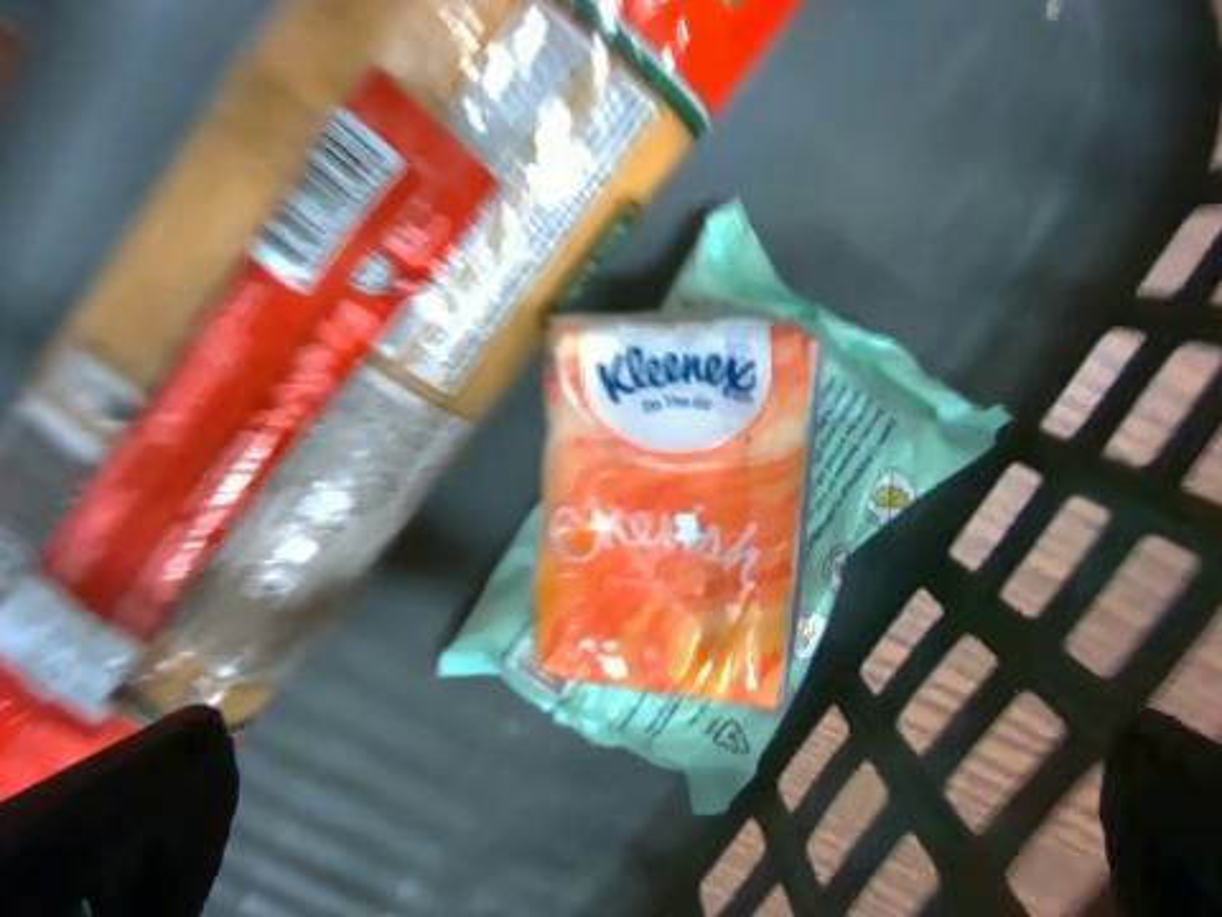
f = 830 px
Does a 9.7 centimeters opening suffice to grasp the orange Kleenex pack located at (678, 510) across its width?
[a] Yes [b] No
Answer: a
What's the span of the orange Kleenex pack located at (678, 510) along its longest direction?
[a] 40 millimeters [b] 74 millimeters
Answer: b
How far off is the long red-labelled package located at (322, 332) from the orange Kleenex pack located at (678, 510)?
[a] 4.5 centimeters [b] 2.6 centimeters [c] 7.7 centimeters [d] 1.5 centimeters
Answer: c
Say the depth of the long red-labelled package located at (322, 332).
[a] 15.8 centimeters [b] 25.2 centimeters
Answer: a
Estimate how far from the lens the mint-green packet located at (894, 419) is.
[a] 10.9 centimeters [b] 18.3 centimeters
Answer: b
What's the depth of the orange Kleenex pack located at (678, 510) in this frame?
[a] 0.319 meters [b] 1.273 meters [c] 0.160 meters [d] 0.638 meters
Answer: c
